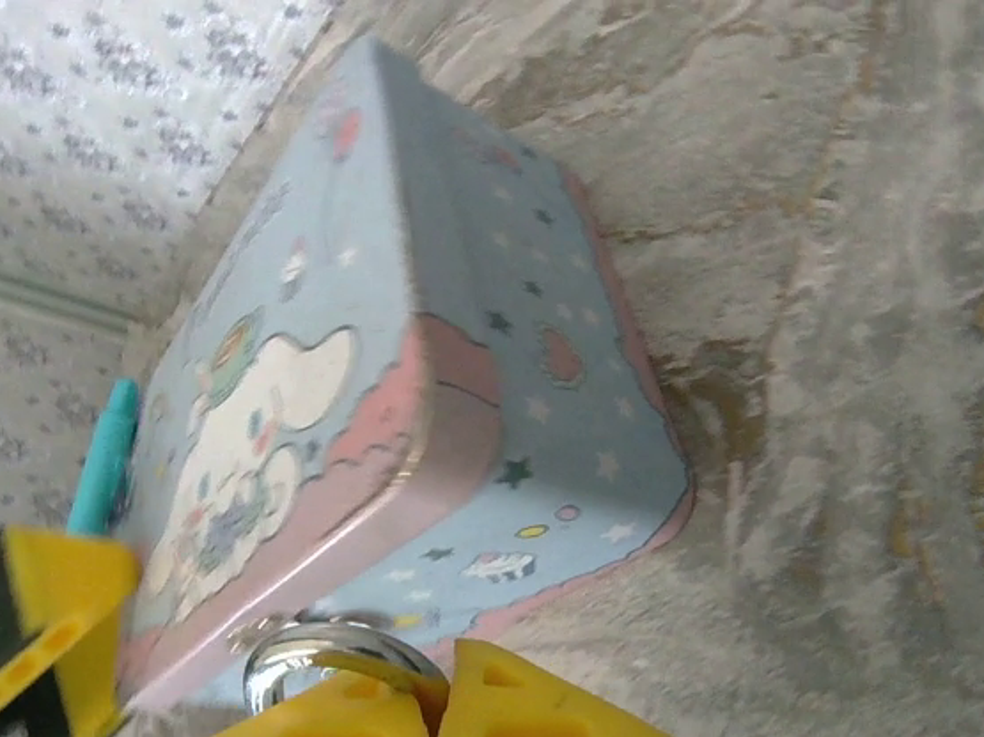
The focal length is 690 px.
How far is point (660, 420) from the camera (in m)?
0.154
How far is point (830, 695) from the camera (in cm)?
11.9
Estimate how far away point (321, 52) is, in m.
0.451
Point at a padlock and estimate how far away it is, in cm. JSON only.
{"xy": [320, 654], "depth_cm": 7.8}
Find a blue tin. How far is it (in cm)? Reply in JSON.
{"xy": [476, 302], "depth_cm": 13.0}
